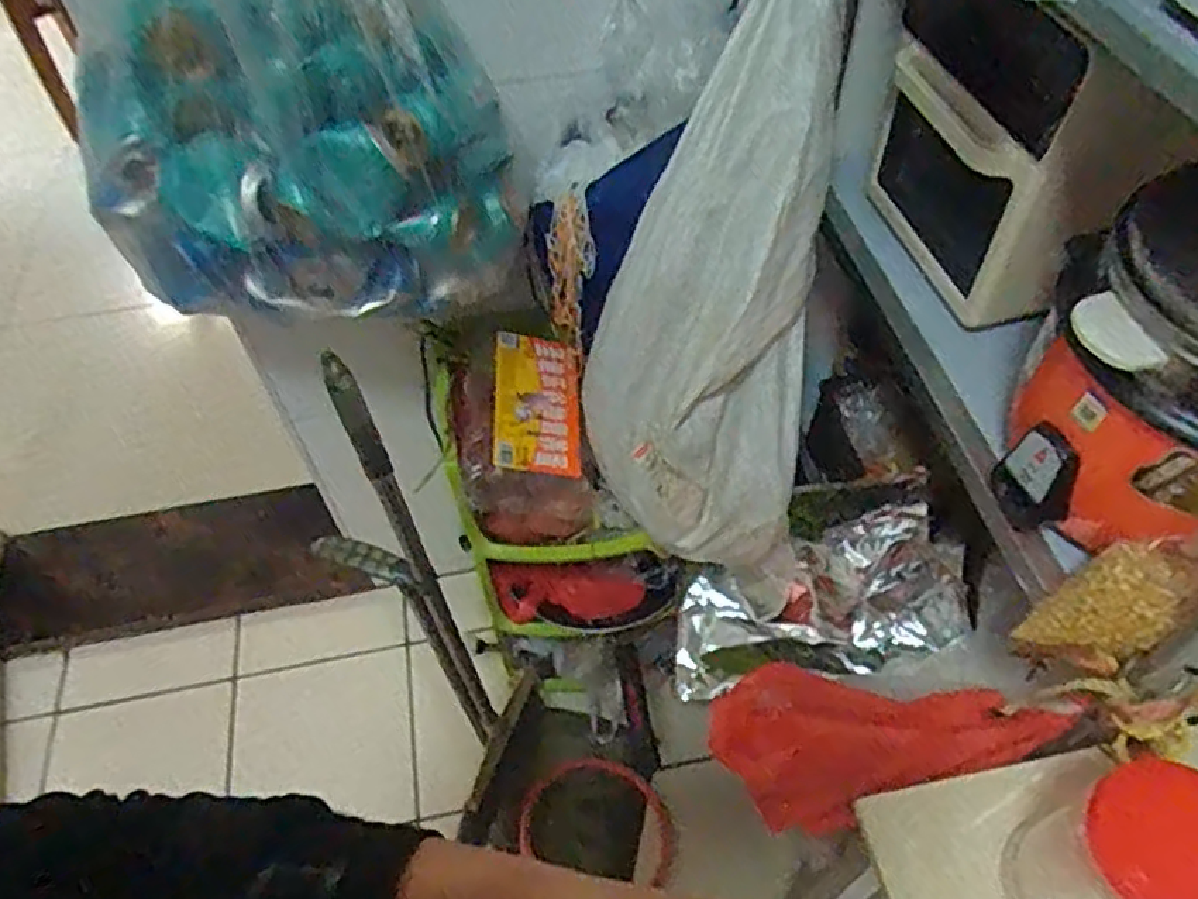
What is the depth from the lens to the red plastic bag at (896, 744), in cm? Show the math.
Edge pixels: (717, 696), (1056, 737)
Real size across the line of sight ≈ 31.5 cm
Apparent size = √((1056 − 717)² + (737 − 696)²) = 341 px
Focal length ≈ 830 px
Distance = focal length × real size / apparent size = 830 × 31.5 / 341 = 76.7 cm
